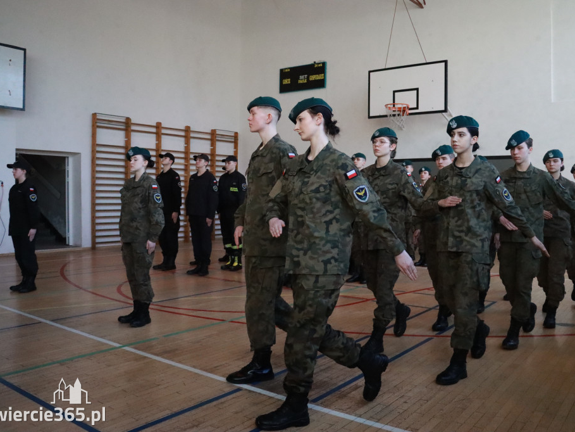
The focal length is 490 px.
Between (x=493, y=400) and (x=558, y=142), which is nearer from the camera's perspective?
(x=493, y=400)

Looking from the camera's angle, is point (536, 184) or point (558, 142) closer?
point (536, 184)

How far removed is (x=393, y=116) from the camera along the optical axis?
35.3 ft

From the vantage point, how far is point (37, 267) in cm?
594

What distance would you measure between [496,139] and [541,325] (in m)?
6.27

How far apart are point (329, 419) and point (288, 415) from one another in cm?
24

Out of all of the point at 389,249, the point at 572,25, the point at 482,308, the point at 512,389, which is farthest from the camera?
the point at 572,25

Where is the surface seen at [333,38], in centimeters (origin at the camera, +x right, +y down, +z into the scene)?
(110, -427, 1189)

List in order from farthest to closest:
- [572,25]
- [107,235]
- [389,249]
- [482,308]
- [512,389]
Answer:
1. [107,235]
2. [572,25]
3. [482,308]
4. [512,389]
5. [389,249]

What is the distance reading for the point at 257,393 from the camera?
109 inches

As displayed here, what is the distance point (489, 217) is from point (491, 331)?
1481 mm

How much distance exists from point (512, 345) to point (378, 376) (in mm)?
1540

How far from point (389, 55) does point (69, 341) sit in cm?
939

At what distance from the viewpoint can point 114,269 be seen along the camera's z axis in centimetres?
764

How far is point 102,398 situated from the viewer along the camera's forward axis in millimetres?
2679

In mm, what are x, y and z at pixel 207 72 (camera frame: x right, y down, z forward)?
(-2042, -3644, 12554)

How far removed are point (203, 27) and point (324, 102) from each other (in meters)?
11.0

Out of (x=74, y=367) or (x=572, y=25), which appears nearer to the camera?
(x=74, y=367)

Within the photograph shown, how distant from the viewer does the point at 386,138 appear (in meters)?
3.84

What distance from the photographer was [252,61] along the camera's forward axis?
13194 millimetres

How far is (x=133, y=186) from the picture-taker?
4.33 m

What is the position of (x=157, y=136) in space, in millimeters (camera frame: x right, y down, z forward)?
(-3001, -1838, 11436)

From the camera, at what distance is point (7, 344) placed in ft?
12.1
